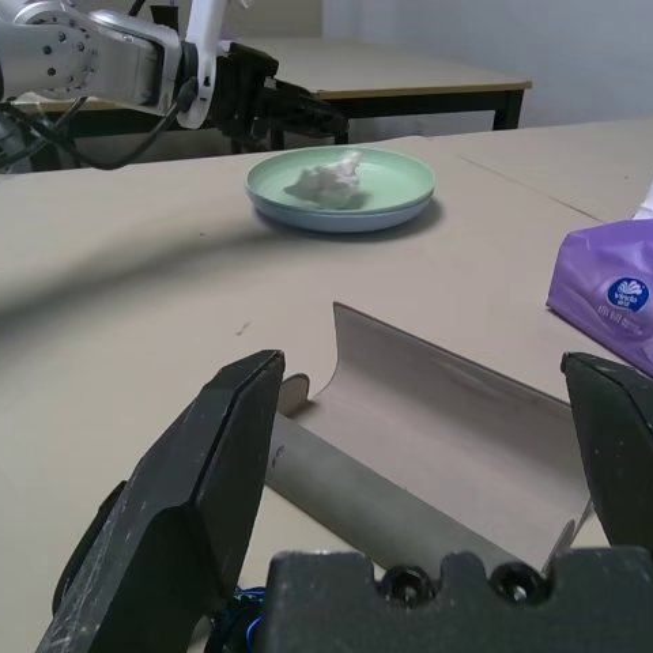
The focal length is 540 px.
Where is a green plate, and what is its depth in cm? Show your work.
Pixel: (396, 182)
Edge pixels: (248, 174), (433, 186)
Size in the image = √((433 - 248)² + (186 - 174)²) = 185 px
Real size ≈ 18.8 cm
Distance = focal length × real size / size in the image = 540 × 18.8 / 185 = 54.9 cm
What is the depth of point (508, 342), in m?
0.36
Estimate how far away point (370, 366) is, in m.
0.30
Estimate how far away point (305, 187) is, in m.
0.50
